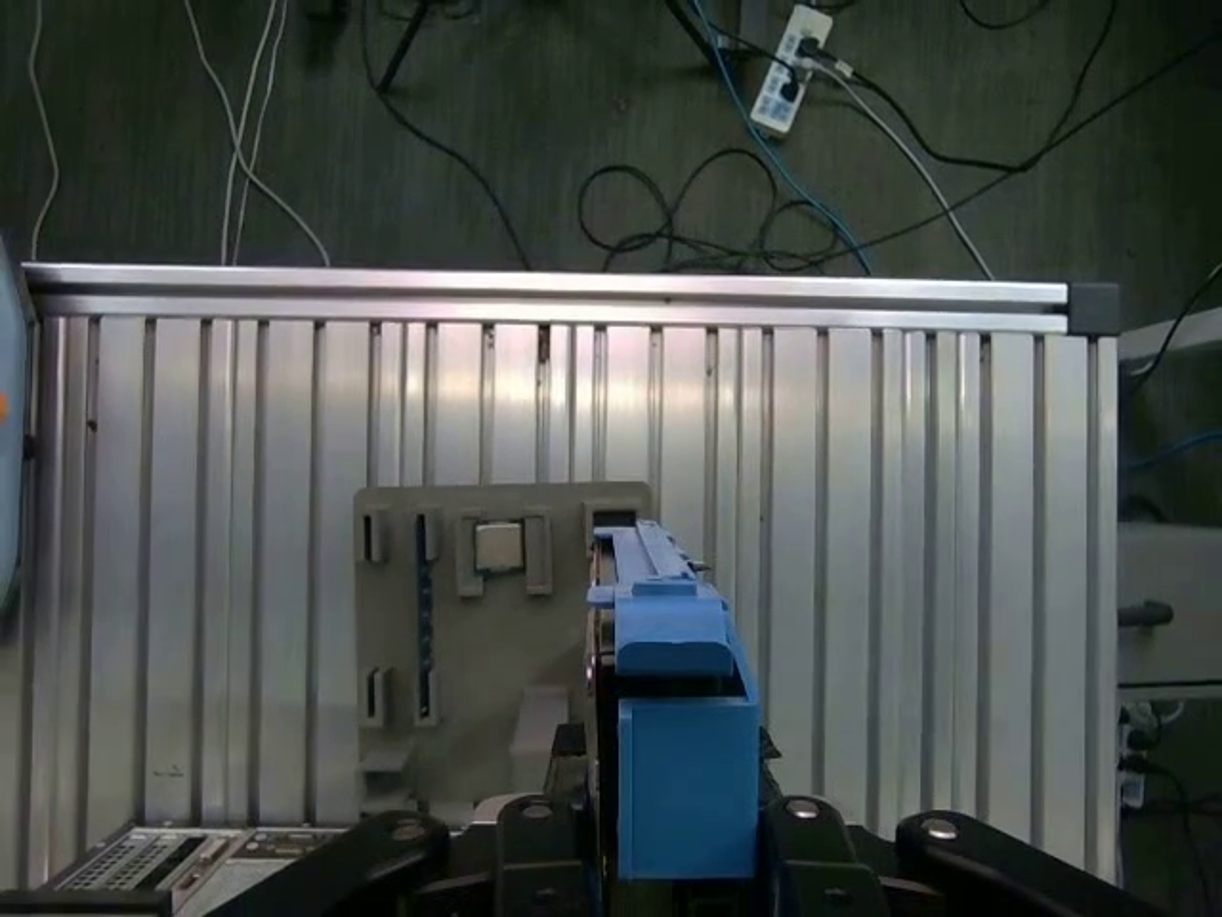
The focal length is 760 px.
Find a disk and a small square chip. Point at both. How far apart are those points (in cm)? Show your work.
Disk: at (678, 734), depth ≈ 11.2 cm
Small square chip: at (501, 547), depth ≈ 52.0 cm
Difference across the image ≈ 8.4 cm
Depth difference = 52.0 - 11.2 = 40.8 cm
Total distance = sqrt(difference across the image^2 + depth difference^2) = sqrt(8.4^2 + 40.8^2) = 41.7 cm
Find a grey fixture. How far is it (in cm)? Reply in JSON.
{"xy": [442, 575], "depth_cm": 52.3}
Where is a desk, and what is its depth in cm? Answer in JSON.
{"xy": [917, 537], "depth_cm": 54.3}
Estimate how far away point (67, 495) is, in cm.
53.0
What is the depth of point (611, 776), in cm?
11.9
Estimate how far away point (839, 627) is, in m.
0.540
